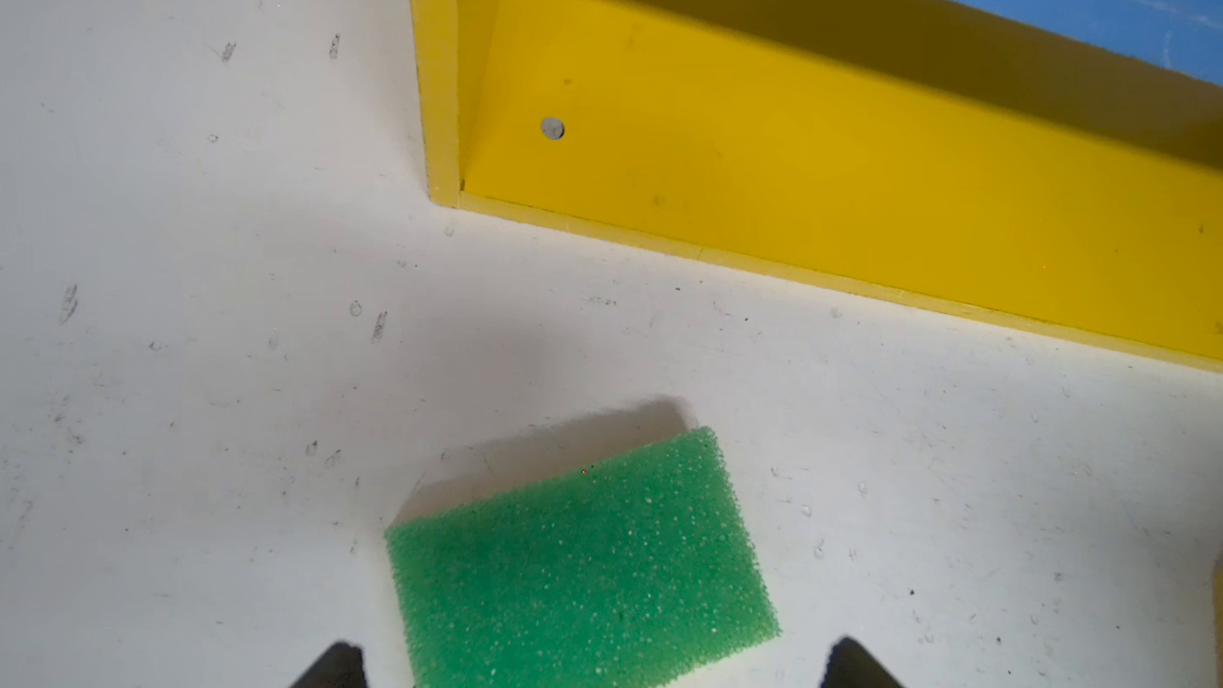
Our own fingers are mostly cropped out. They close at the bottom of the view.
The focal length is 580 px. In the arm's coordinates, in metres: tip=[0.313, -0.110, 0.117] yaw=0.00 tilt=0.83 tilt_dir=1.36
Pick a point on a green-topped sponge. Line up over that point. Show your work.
Green-topped sponge: at (577, 600)
Spot straight below the gripper: (522, 618)
Error right in the image ≈ 0.017 m
Error up in the image ≈ 0.004 m
Image right, in the arm's axes = (cos(yaw), sin(yaw)) = (cos(0.00), sin(0.00)) = (1.000, 0.000)
Image up, in the arm's axes = (-sin(yaw), cos(yaw)) = (0.000, 1.000)
Move = error right · image right + error up · image up = 0.017 · (1.000, 0.000) + 0.004 · (0.000, 1.000) = (0.017, 0.004) m
Goal = tip + move = (0.313, -0.110) + (0.017, 0.004) = (0.330, -0.106) m
Distance to move = √(0.017² + 0.004²) = 0.017 m
Lined up to begin with (within 0.02 m)? 0.017 < 0.02, so yes
